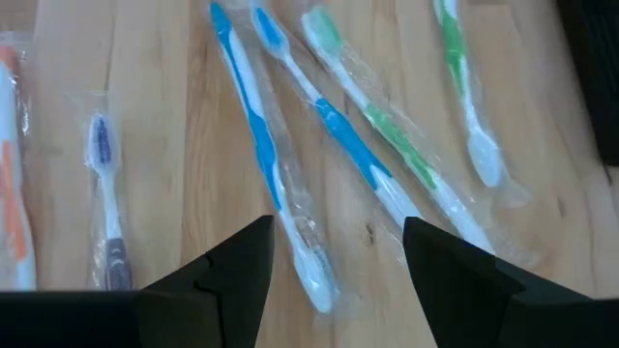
Prompt: Should the end effector go left or right so it's aligned with the blue-bristled toothbrush at pixel (394, 198)? Tell me briefly.
Response: Going by the photo, right.

